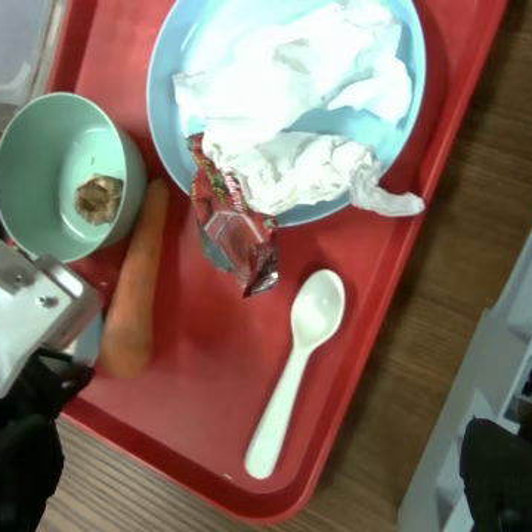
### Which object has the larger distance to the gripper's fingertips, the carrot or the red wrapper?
The carrot.

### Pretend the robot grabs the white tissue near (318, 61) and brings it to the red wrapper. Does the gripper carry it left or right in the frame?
Left.

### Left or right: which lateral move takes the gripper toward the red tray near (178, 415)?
Left.

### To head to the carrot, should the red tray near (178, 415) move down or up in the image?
Up.

